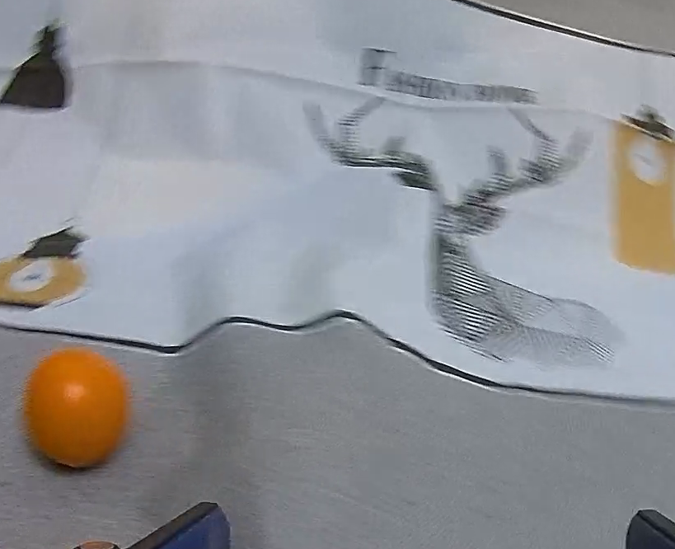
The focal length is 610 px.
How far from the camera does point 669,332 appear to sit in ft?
1.11

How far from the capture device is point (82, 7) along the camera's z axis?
38.8 centimetres

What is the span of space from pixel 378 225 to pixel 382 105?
0.13m

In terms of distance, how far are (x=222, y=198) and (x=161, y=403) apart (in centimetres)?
17.4

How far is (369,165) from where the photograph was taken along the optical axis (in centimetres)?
38.6

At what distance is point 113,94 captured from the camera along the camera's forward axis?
1.280ft

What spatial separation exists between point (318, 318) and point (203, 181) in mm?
159

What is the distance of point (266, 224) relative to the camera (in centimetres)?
33.7

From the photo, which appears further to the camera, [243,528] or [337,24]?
[337,24]

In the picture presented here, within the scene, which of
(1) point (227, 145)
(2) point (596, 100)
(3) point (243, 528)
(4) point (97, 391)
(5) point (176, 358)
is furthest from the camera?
(2) point (596, 100)

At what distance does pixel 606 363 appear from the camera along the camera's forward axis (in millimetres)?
300

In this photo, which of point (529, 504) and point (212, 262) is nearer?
point (529, 504)

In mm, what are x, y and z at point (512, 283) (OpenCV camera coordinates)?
(98, 4, 340)

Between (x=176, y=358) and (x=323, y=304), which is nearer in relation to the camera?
(x=176, y=358)

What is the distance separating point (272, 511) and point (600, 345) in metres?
0.22

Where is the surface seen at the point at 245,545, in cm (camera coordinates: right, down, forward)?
(-2.7, 7.2, 15.6)

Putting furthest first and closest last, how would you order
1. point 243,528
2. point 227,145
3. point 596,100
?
1. point 596,100
2. point 227,145
3. point 243,528

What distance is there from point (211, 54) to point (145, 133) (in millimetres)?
70

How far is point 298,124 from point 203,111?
0.06 meters

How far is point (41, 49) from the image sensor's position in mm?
389

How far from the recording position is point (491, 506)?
0.617 ft

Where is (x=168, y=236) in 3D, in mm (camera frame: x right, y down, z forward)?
(-92, -22, 328)

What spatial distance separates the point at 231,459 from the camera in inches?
7.30
